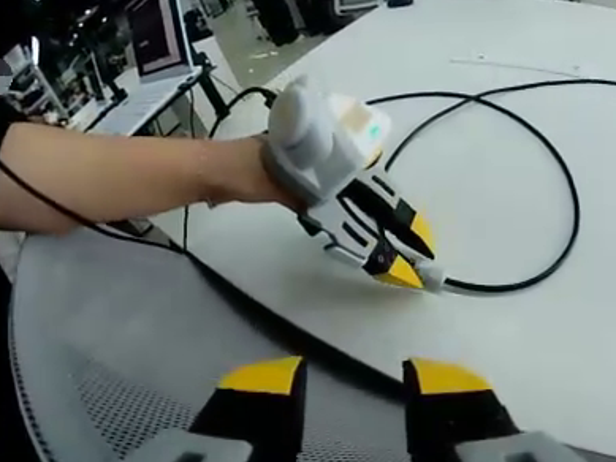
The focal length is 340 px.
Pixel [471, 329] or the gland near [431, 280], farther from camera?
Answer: the gland near [431, 280]
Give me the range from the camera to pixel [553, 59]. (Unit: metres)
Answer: 0.443 m
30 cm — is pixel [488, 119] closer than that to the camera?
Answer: no
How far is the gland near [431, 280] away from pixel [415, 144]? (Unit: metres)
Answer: 0.216 m
